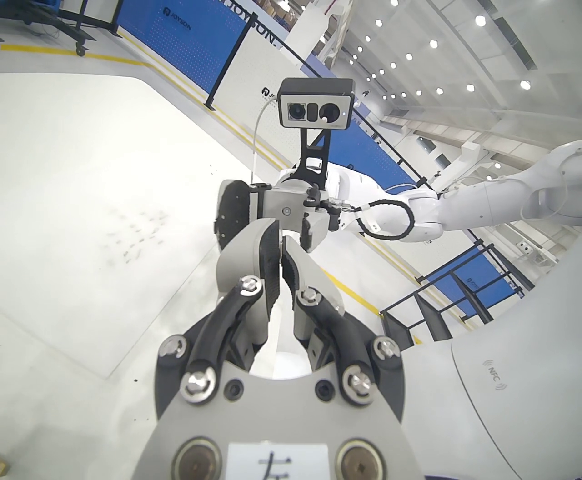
The estimated depth of the point at column 434, row 24 from the camera is 3.7 metres.
The estimated depth of the point at column 406, row 51 from the camera is 4.8 metres.
The estimated depth of the point at column 154, row 25 from the camera is 2.3 metres.
The estimated depth of the point at column 127, row 212 from the camera is 0.3 metres.
The estimated depth of the point at column 84, row 161 from the camera is 0.3 metres.
The estimated depth of the point at column 514, row 149 from the camera is 3.7 metres.
The direct distance between the point at column 127, row 212 and the point at column 434, row 24 works out to 6.1 metres.
A straight line from the point at column 84, row 161 to the point at column 406, row 51 would be 7.0 metres long.
